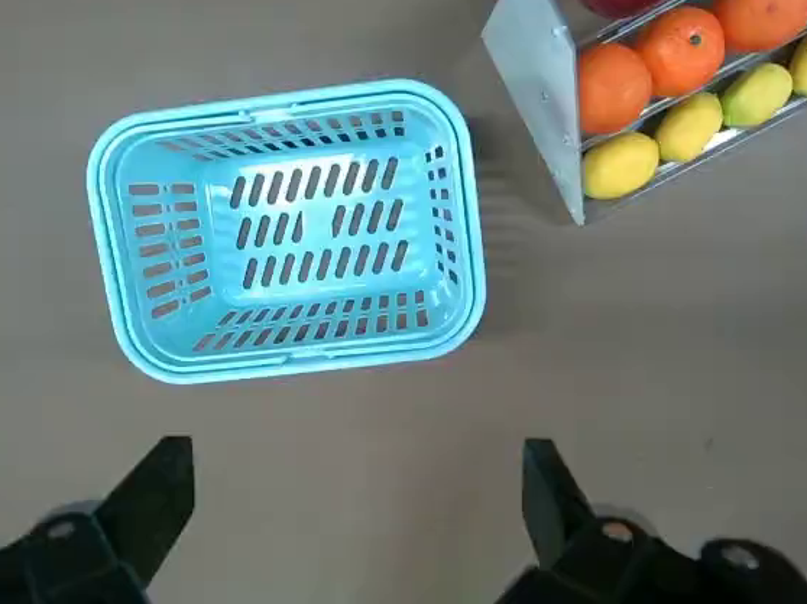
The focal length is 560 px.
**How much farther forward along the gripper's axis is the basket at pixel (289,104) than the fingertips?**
31.8 cm

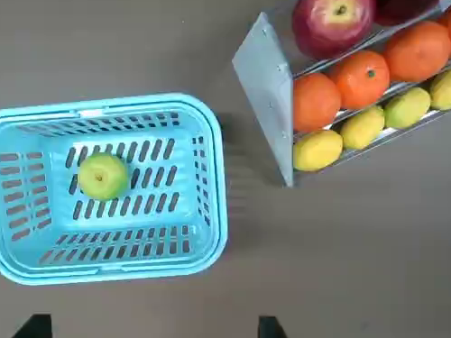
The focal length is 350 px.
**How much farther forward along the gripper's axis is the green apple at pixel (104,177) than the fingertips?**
40.6 cm

